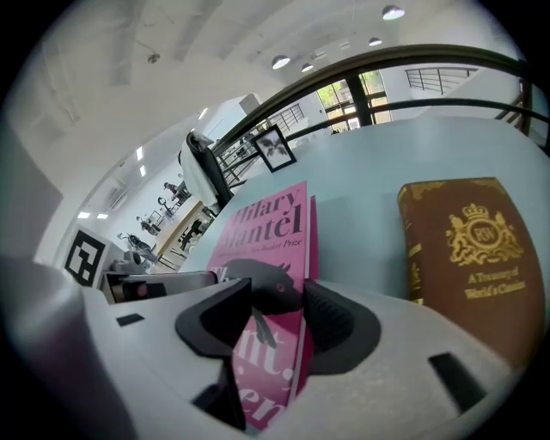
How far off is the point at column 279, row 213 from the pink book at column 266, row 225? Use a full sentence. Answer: The estimated distance from the point at column 279, row 213 to the pink book at column 266, row 225 is 2.1 cm.
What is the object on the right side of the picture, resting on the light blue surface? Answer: It is a brown book with gold decoration.
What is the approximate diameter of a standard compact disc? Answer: About 12 centimetres
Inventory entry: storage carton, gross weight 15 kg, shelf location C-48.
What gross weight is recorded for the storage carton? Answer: 15 kg
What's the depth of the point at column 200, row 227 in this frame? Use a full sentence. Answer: In this image, the depth of the point at column 200, row 227 is roughly 100.8 cm.
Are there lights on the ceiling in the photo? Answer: Yes, there are lights on the ceiling.
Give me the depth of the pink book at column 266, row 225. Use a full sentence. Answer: The distance from the camera to the pink book at column 266, row 225 is 15.0 cm.
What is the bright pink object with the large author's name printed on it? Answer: It is a book by Hilary Mantel.
